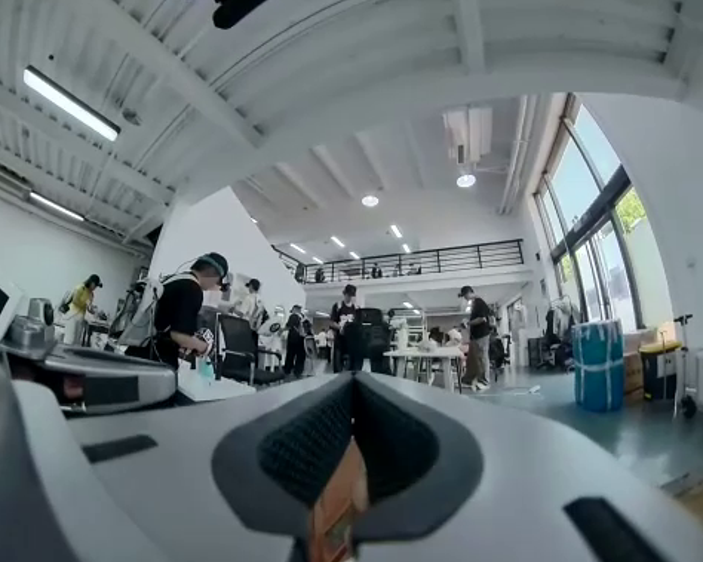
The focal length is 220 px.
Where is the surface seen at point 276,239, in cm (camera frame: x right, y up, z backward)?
(-274.2, 149.4, -783.1)

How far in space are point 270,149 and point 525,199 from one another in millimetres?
6825

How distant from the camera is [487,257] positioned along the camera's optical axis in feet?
19.701

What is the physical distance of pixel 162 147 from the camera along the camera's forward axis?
6.115 feet

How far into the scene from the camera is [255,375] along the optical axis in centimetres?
193.4

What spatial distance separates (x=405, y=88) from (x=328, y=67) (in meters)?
0.604

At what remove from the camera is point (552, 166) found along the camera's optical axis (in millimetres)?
3803

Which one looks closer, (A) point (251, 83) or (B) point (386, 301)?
(A) point (251, 83)

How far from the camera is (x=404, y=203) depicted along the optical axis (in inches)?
268.56

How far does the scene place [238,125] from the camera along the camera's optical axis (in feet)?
5.310

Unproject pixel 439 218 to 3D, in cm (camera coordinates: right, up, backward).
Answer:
(275.6, 191.8, -649.9)

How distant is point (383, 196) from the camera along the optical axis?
699.4cm

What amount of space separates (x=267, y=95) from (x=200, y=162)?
1316 mm

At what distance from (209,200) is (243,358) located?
286.3 cm

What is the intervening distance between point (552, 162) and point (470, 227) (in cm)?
293.0

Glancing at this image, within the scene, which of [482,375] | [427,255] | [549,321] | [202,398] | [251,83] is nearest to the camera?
[202,398]

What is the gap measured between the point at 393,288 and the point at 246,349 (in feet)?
16.826

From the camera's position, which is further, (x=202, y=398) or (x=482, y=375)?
(x=482, y=375)

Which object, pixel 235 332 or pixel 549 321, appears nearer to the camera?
pixel 235 332

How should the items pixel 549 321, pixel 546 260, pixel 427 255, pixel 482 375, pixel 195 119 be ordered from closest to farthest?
pixel 195 119 → pixel 482 375 → pixel 549 321 → pixel 546 260 → pixel 427 255

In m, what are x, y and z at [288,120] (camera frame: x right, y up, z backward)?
(-0.588, 1.460, -1.716)

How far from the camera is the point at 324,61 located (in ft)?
3.914

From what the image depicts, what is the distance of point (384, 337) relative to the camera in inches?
89.30
